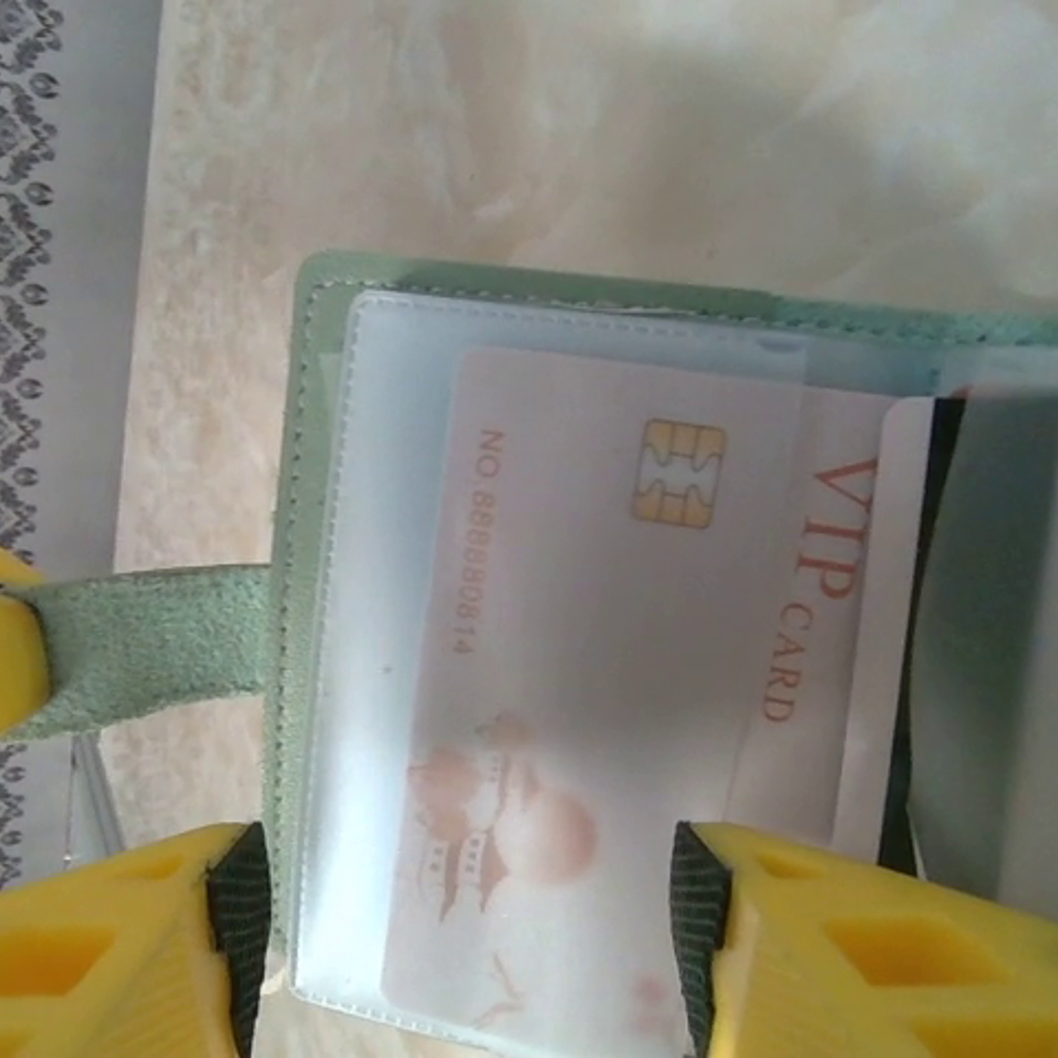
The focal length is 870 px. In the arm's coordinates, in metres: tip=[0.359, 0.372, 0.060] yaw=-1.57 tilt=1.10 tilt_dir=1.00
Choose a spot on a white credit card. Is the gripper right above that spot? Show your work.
White credit card: pixel (640, 622)
Going straight down, the gripper lands at: (613, 837)
Gap right in the picture ≈ 0.003 m
Gap up in the picture ≈ 0.026 m
Picture right, in the arm's axes = (cos(yaw), sin(yaw)) = (cos(-1.57), sin(-1.57)) = (0.001, -1.000)
Picture up, in the arm's axes = (-sin(yaw), cos(yaw)) = (1.000, 0.001)
Move = gap right × picture right + gap up × picture up = 0.003 × (0.001, -1.000) + 0.026 × (1.000, 0.001) = (0.026, -0.003) m
Goal = tip + move = (0.359, 0.372) + (0.026, -0.003) = (0.385, 0.369) m
Length of the move = √(0.026² + (-0.003)²) = 0.026 m
Lined up (within 0.02 m)? 0.026 ≥ 0.02, so no
